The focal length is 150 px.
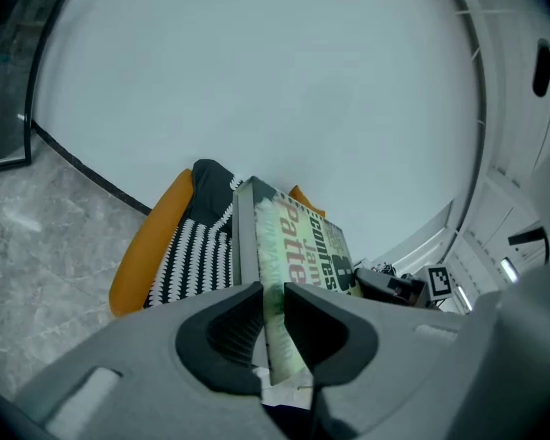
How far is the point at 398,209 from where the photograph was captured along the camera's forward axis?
1100 millimetres

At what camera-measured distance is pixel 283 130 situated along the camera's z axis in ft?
2.13

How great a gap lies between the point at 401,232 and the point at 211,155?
6.133 feet

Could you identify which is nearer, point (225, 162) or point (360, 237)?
point (225, 162)

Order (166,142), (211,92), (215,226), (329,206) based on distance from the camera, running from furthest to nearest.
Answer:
(329,206) > (215,226) > (166,142) > (211,92)

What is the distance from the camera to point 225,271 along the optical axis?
70.4 cm

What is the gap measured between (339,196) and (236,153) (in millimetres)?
692

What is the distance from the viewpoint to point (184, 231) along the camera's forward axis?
67.4cm

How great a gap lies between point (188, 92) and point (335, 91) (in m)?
0.67

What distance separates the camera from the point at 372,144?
0.72 meters

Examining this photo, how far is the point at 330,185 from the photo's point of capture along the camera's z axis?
2.903ft

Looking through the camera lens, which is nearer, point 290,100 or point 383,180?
point 290,100

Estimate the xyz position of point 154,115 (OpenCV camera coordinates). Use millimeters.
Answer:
(-560, -473, 492)

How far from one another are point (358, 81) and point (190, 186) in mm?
955

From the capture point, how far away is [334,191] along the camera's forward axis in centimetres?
91.5

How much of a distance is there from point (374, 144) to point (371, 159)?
0.310 feet

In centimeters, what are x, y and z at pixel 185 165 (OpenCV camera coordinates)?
(-47.0, -28.1, 69.4)

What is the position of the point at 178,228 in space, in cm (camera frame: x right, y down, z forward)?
(-46.4, 4.5, 65.7)

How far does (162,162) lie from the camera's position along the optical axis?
2.160 feet

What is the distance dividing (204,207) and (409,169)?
4.540 feet

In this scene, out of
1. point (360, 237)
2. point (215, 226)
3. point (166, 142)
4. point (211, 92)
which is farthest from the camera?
point (360, 237)

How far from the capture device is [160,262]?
404mm
